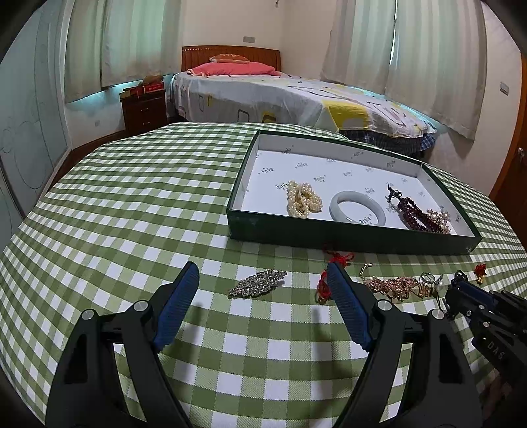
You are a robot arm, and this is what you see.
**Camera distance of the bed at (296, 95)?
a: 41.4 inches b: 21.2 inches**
b

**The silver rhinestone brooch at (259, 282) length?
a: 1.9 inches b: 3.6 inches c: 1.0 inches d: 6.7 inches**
a

